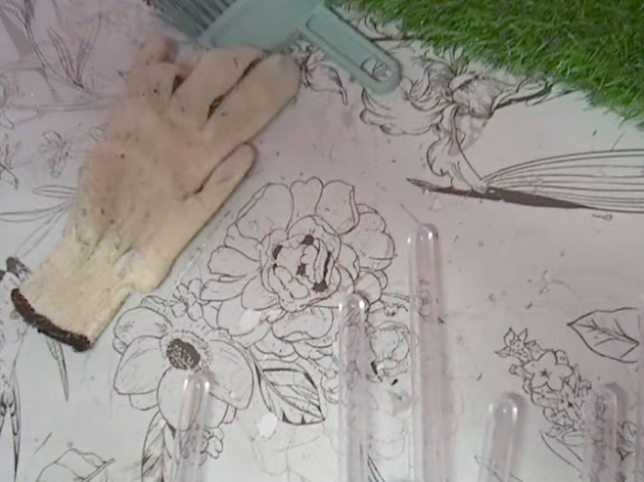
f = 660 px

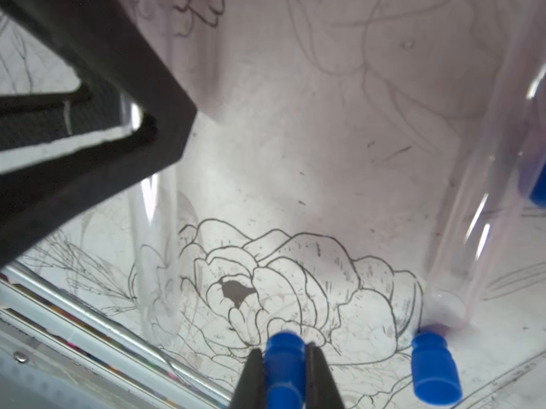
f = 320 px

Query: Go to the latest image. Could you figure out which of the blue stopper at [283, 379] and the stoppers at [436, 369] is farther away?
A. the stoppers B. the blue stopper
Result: A
